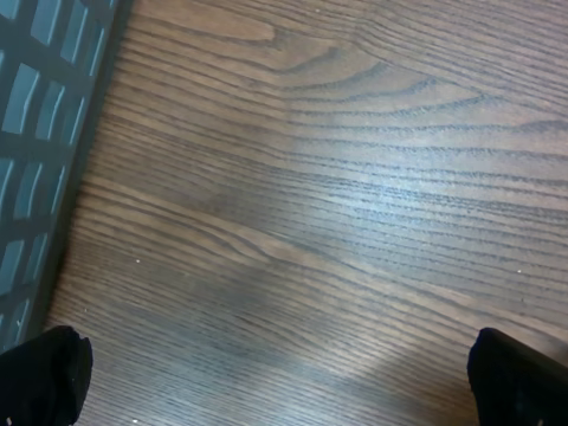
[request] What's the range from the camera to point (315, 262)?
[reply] 24.1cm.
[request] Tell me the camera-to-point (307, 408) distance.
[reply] 24.4cm.
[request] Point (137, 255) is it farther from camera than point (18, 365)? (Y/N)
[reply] Y.
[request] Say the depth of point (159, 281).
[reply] 24.2cm.
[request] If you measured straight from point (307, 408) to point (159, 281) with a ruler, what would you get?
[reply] 12.4cm.
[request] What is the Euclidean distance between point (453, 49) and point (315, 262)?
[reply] 15.5cm.
